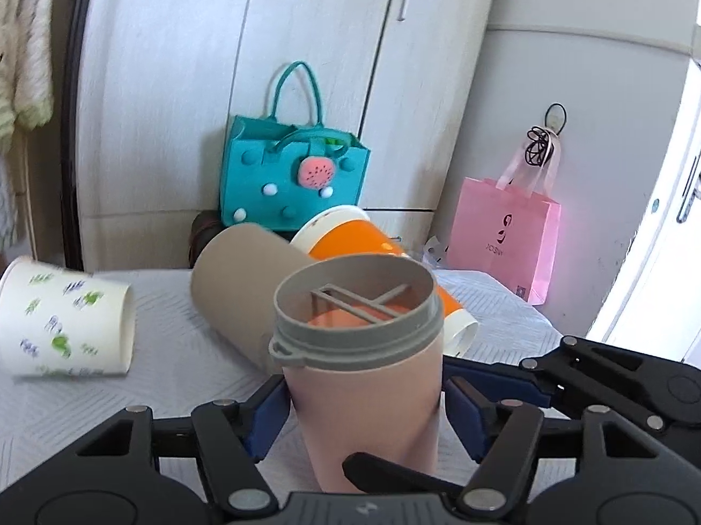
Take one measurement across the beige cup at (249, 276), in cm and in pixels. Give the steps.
Real size ≈ 7.6 cm
Opposite edges: (229, 341), (264, 228)
Size in the image = √((264 - 229)² + (341 - 228)²) = 118 px
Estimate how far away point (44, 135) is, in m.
0.677
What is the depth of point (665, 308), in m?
0.893
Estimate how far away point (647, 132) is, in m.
0.630
